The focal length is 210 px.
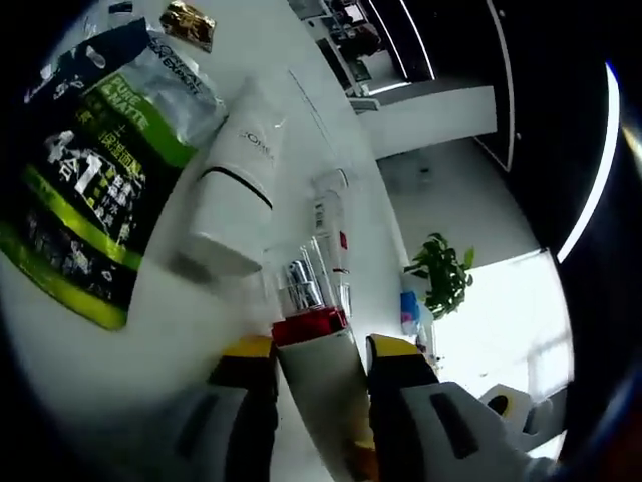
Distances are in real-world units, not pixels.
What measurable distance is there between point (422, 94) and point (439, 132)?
581 millimetres

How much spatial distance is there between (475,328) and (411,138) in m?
2.547

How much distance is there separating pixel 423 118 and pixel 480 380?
125.69 inches

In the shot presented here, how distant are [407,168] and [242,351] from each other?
3883 millimetres

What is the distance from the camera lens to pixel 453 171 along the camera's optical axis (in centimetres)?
293.8

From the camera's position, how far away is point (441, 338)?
6.084 ft

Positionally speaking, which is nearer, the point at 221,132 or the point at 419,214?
the point at 221,132

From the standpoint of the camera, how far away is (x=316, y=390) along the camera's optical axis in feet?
0.272

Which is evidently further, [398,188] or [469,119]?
[398,188]

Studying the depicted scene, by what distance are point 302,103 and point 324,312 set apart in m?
0.294

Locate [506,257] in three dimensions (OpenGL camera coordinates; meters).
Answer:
(2.221, -0.210, -1.876)

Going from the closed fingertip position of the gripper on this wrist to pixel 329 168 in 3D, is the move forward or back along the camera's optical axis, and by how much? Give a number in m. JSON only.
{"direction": "forward", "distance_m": 0.178}

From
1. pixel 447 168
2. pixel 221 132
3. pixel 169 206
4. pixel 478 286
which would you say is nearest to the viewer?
pixel 169 206

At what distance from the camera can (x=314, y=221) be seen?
8.04 inches

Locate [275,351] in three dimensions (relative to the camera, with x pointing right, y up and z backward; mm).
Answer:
(-25, -55, -93)

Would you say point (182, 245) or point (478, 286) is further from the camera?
point (478, 286)

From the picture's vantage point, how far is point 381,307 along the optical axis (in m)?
0.417

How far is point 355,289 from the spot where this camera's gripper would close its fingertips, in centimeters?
17.3

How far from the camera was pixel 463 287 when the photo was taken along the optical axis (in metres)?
0.769

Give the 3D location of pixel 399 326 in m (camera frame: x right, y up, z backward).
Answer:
(0.239, -0.275, -0.604)

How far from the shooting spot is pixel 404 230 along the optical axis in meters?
2.788

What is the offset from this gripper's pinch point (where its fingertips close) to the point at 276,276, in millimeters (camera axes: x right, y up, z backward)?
(-31, 25, -19)

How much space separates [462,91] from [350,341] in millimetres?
3149

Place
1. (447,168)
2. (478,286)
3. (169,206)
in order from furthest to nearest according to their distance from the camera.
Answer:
(447,168), (478,286), (169,206)

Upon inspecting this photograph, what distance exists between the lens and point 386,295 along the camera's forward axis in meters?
0.486

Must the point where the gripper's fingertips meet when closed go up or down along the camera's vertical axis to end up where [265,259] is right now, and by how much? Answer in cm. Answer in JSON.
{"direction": "up", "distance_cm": 3.8}

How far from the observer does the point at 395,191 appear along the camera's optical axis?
323.8 centimetres
